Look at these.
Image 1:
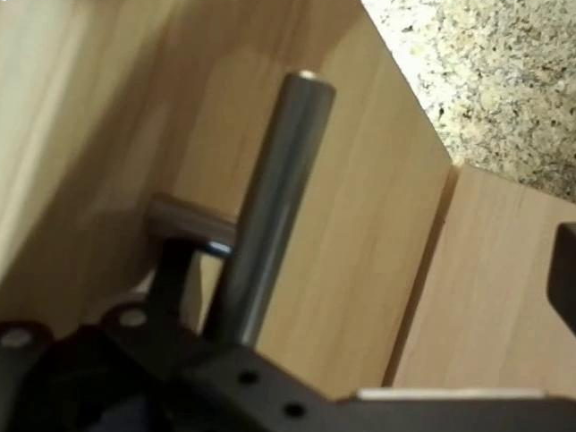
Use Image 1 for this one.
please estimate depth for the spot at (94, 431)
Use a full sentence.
From where the picture was taken, the spot at (94, 431) is about 11.6 centimetres away.
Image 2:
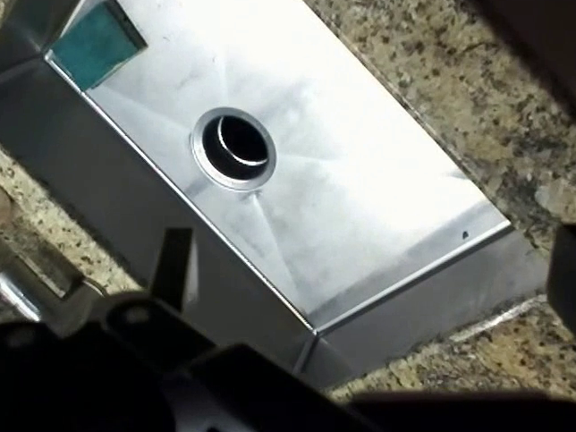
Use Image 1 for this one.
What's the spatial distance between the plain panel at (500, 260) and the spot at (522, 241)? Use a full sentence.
The vector from the plain panel at (500, 260) to the spot at (522, 241) has a length of 2.2 centimetres.
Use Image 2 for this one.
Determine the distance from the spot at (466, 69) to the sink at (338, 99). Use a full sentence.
distance from the spot at (466, 69) to the sink at (338, 99) is roughly 18.0 centimetres
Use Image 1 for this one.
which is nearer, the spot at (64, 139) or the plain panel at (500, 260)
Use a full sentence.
Of the spot at (64, 139) and the plain panel at (500, 260), the shallower in depth is the spot at (64, 139).
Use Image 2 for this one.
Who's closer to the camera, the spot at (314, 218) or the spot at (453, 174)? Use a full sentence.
Of the spot at (314, 218) and the spot at (453, 174), the one in front from the camera's view is the spot at (453, 174).
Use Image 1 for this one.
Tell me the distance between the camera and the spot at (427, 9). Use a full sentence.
Looking through the camera, the spot at (427, 9) is about 77.9 centimetres away.
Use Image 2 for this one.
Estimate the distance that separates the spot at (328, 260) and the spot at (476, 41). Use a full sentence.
The 3D distance between the spot at (328, 260) and the spot at (476, 41) comes to 35.7 centimetres.
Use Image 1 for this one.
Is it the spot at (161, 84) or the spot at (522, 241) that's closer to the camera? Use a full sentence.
Between the spot at (161, 84) and the spot at (522, 241), the one more in the foreground is the spot at (161, 84).
